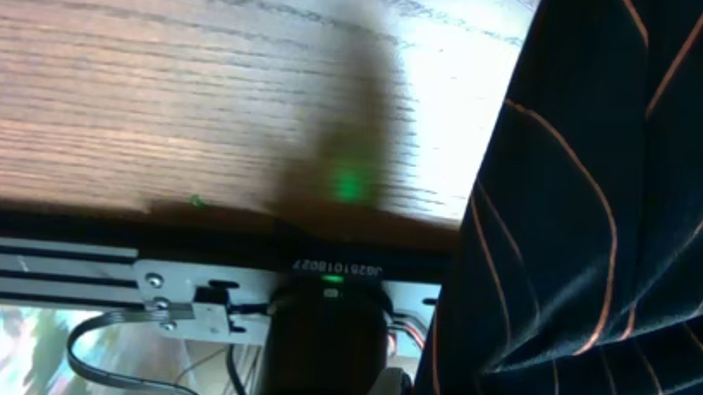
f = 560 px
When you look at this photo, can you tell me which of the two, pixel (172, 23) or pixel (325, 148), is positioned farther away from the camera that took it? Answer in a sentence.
Pixel (325, 148) is the more distant one.
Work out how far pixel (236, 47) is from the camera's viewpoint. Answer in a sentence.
I'd estimate 23.4 cm.
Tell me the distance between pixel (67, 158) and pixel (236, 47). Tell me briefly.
Somewhere around 11.1 cm.
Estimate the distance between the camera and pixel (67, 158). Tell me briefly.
Roughly 28.5 cm from the viewpoint.
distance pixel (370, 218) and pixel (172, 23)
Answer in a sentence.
I get 13.0 cm.
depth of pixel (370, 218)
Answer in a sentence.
I'd say 29.3 cm.
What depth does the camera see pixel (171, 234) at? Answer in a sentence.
The depth is 30.5 cm.
